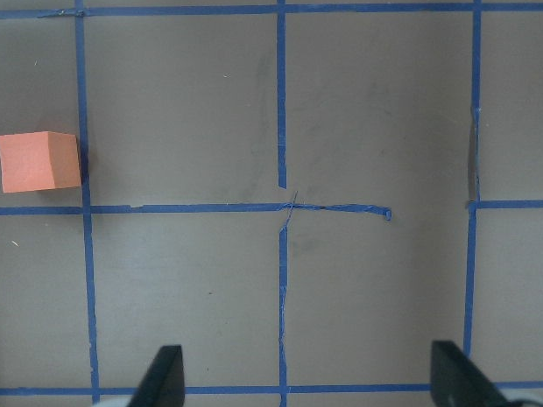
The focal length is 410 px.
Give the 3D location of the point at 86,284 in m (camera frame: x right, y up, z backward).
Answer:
(-0.235, -0.103, -0.516)

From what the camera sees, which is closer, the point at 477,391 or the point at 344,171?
the point at 477,391

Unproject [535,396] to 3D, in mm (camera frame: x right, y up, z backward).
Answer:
(347, -253, -526)

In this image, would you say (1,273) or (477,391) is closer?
(477,391)

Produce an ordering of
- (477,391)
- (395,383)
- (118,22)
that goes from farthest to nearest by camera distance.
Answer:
(395,383) > (118,22) > (477,391)

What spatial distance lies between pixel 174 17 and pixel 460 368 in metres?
0.485

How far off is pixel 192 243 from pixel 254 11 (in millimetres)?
291

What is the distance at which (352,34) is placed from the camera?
48.5 cm

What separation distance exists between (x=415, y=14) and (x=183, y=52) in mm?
280

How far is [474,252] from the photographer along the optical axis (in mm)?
510

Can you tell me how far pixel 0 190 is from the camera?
0.507 metres

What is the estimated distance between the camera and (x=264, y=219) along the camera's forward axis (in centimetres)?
50.7

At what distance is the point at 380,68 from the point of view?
0.489 m

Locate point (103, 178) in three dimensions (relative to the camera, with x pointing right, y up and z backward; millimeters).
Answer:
(-207, 30, -504)

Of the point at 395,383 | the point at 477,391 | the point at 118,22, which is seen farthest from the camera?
the point at 395,383

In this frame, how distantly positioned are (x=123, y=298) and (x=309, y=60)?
14.79 inches

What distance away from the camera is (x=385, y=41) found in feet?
1.594

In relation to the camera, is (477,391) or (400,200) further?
(400,200)

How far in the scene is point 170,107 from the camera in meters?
0.495

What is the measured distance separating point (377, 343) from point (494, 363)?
0.155 metres

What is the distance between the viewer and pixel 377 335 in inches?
20.48

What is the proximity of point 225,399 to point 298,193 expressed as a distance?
0.285m

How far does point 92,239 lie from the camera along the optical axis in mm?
511
